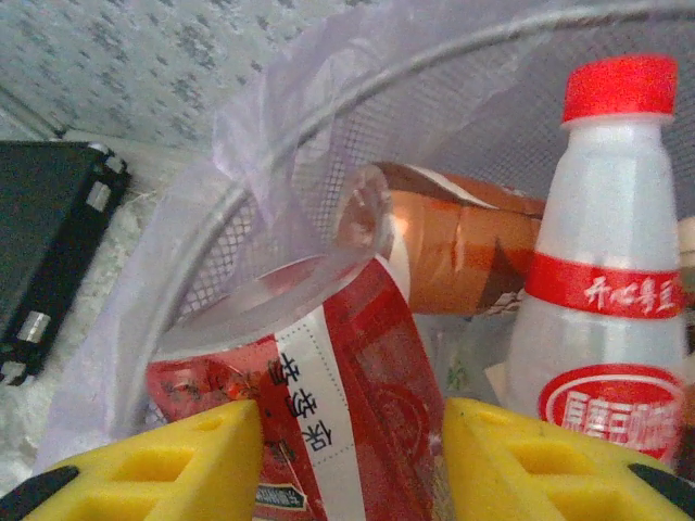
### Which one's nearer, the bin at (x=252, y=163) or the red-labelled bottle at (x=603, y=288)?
the red-labelled bottle

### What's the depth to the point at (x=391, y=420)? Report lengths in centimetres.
10.4 centimeters

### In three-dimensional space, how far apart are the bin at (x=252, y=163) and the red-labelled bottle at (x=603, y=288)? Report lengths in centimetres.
12.0 centimeters

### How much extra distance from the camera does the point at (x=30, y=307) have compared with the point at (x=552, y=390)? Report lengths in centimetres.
32.8 centimeters

